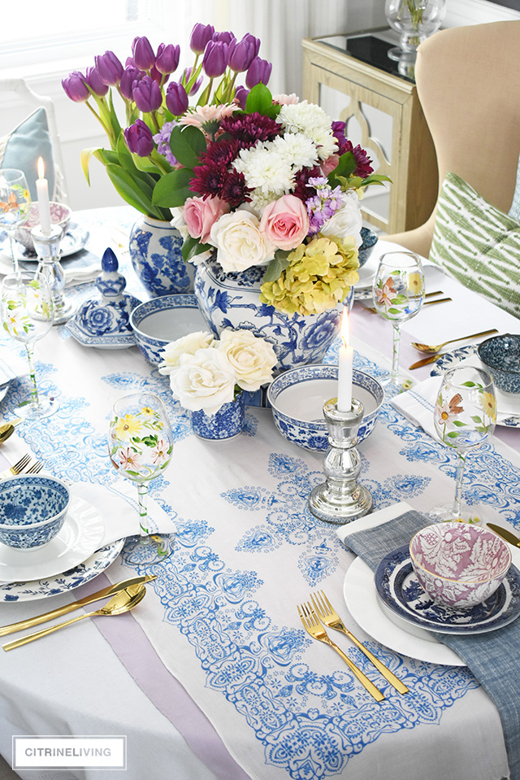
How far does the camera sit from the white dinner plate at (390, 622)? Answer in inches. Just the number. 57
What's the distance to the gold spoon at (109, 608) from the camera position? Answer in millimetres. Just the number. 1484
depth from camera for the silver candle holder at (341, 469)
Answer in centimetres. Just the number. 162
